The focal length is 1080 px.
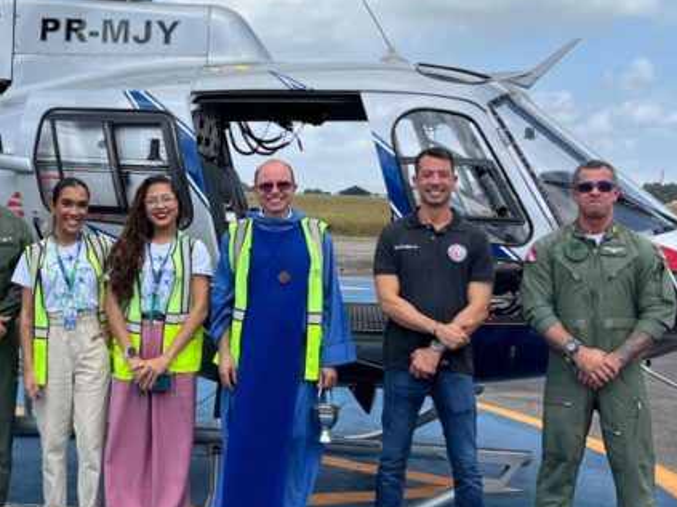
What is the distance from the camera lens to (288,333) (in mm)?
5087

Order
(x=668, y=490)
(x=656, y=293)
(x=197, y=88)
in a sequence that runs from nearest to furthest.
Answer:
(x=656, y=293), (x=197, y=88), (x=668, y=490)

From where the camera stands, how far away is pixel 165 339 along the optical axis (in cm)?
512

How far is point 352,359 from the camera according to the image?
16.9ft

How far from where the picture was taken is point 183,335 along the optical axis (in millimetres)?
5104

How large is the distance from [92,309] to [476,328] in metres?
1.81

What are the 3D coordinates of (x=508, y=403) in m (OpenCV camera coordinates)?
(1.49, 1.34, 10.24)

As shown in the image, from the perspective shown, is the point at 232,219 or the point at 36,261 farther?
the point at 232,219

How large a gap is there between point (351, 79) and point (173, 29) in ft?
4.31

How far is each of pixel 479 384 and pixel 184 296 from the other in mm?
1968

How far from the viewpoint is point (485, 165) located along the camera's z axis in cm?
596

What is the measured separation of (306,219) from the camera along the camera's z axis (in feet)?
16.5

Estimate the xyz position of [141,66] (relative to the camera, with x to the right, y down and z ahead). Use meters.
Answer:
(-1.20, -1.15, 6.47)

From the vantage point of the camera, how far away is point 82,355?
5175 mm

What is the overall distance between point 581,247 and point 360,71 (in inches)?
66.9

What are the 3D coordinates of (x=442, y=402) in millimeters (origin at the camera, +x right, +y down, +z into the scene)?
(463, 680, 5192)

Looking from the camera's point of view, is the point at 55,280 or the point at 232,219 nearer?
the point at 55,280

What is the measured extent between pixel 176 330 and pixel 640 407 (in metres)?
2.11

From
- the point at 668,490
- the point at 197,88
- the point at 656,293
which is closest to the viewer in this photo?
the point at 656,293

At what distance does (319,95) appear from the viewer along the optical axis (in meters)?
5.90

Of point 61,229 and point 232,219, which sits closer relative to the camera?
point 61,229

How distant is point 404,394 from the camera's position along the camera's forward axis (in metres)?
5.16

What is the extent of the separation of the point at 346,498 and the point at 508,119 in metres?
2.46
